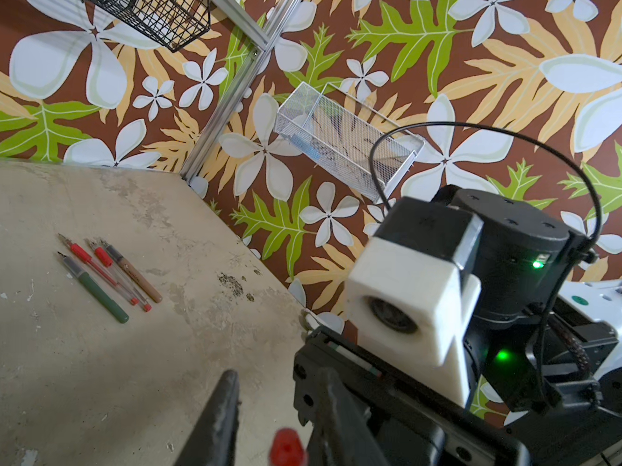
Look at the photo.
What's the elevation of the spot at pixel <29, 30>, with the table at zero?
17.8 centimetres

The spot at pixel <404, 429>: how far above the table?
25.3 centimetres

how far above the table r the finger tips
25.6 centimetres

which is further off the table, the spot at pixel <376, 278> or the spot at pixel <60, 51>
The spot at pixel <376, 278>

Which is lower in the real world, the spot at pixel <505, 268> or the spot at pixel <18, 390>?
The spot at pixel <18, 390>

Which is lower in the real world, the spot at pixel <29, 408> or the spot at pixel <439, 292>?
The spot at pixel <29, 408>

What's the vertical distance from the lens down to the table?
32.1 centimetres

